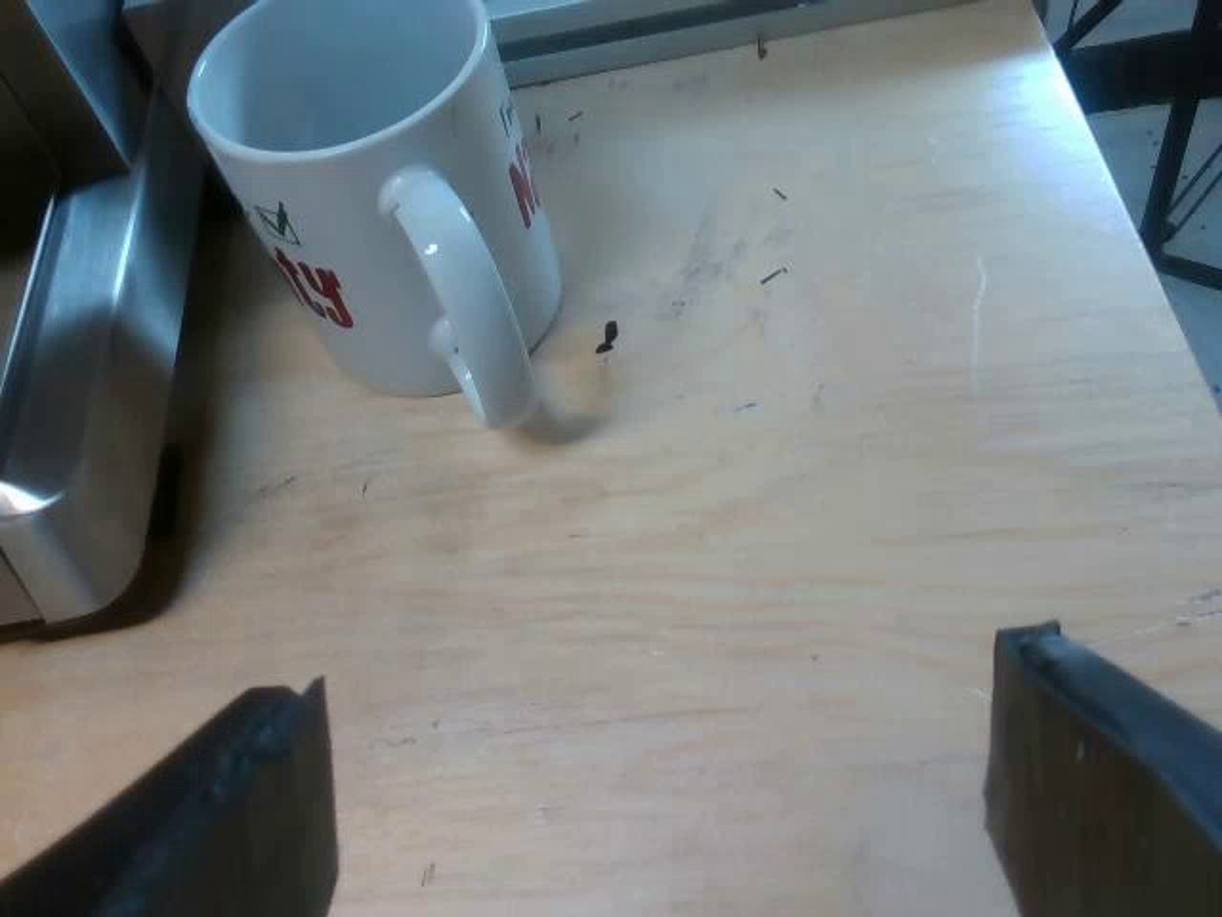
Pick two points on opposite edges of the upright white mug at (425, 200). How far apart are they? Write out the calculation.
Real size ≈ 7.7 cm
Endpoints: (266, 248), (531, 169)
Size in pixels = √((531 - 266)² + (248 - 169)²) = 277 px
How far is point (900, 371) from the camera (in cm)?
33.7
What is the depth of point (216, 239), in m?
0.420
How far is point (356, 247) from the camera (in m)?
0.306
